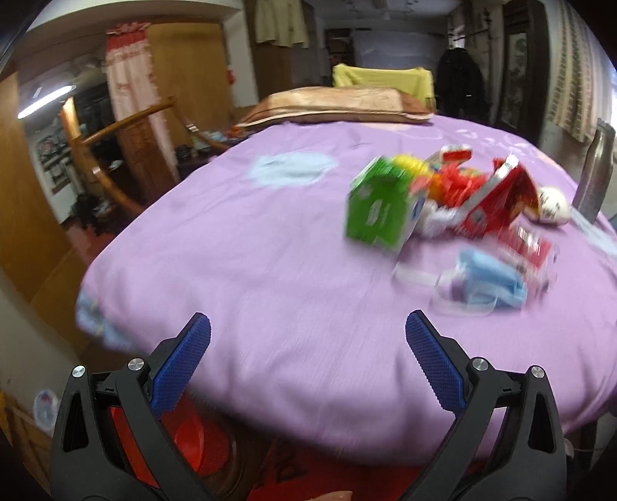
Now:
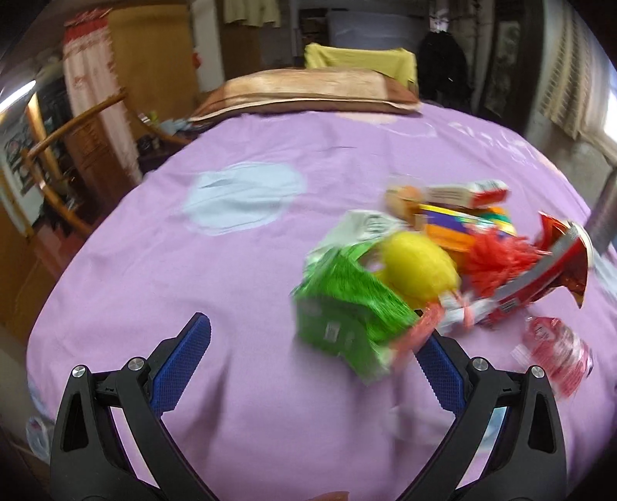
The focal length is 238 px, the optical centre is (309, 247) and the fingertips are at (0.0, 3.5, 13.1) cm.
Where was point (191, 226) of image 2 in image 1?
[256, 185]
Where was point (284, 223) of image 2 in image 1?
[323, 182]
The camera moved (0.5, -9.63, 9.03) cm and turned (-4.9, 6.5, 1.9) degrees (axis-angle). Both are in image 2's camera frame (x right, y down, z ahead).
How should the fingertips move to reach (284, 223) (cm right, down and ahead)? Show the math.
Match in image 1: (323, 182)
Lens distortion: small
Corrected for the turn = (323, 182) rotated by (4.9, -6.5, -1.9) degrees = (293, 160)
Shift in y = 160 − 223 = -63 px
Pixels from centre = 160 − 247 = -87 px
Depth = (focal length × move down − pixels from centre × move ahead) / shift = (238 × (-9.63) − (-87) × 9.03) / (-63) = (-2291.94 − (-785.61)) / (-63) = -1506.33 / (-63) = 23.9 cm
Right of the camera = (x − centre x) × depth / focal length = (284 − 309) × 23.9 / 238 = -2.5 cm
Down from the camera = (y − centre y) × depth / focal length = (223 − 247) × 23.9 / 238 = -2.4 cm
Offset = (right, down, depth) − fingertips = (-2.5, -2.4, 23.9) − (0.0, 3.5, 13.1) = (-2.5, -5.9, 10.8) cm
Would the fingertips close on that exact spot? no
